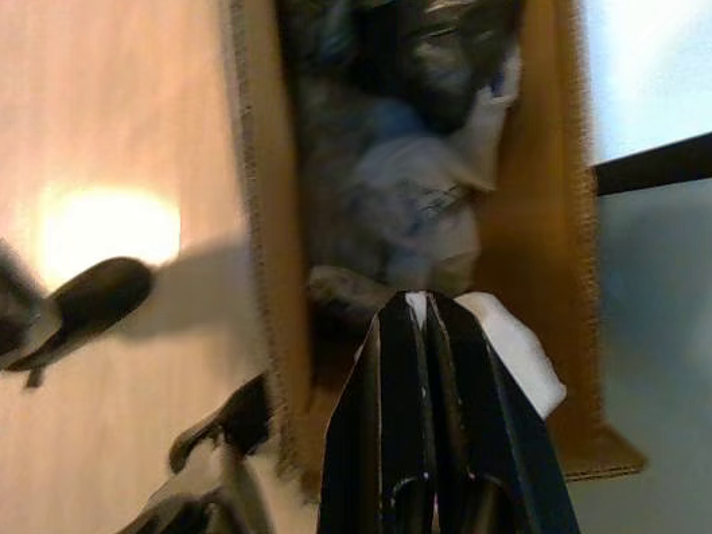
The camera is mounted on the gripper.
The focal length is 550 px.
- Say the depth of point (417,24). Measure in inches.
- 15.0 in.
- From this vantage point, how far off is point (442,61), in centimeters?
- 39.0 cm.
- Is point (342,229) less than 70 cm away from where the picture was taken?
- Yep.
